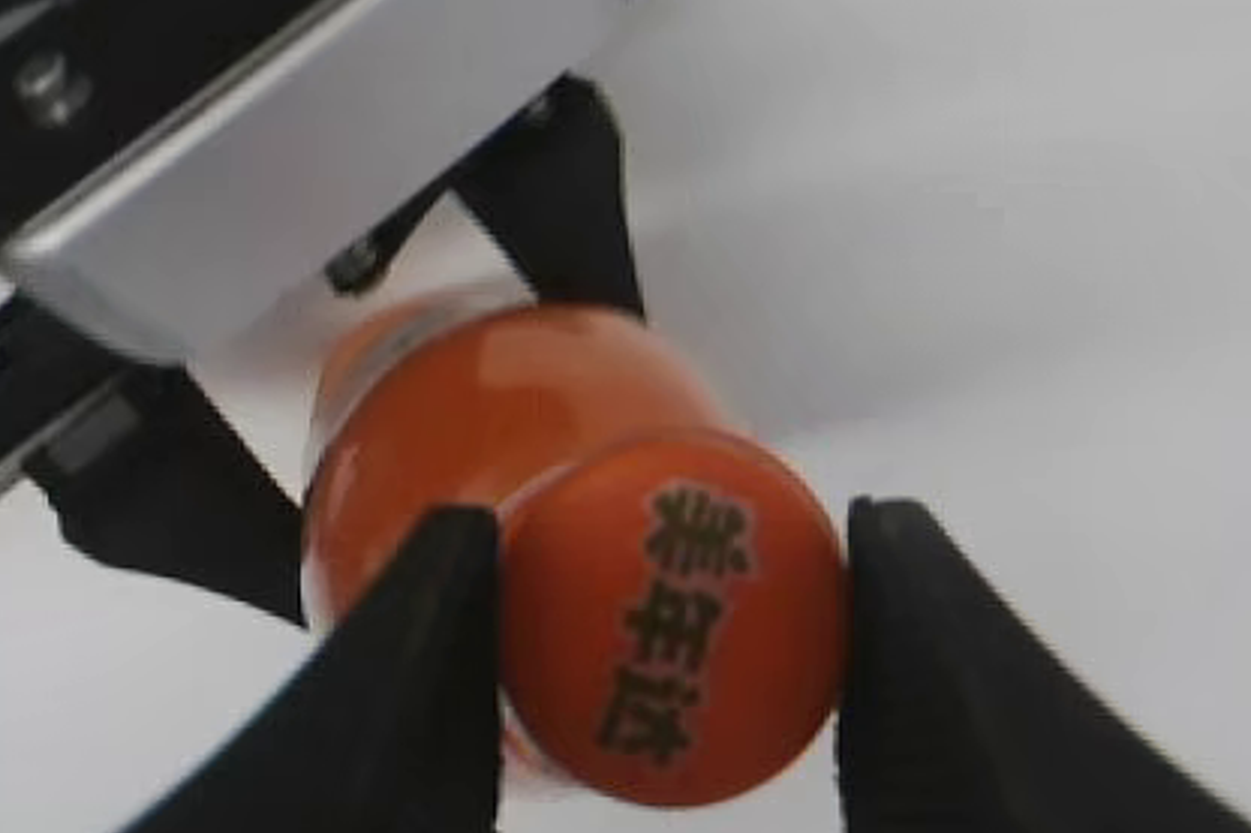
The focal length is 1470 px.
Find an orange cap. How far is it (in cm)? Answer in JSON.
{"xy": [675, 572], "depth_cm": 11.3}
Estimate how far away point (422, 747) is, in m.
0.087
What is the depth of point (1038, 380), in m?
0.384
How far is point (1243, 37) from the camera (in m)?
0.398
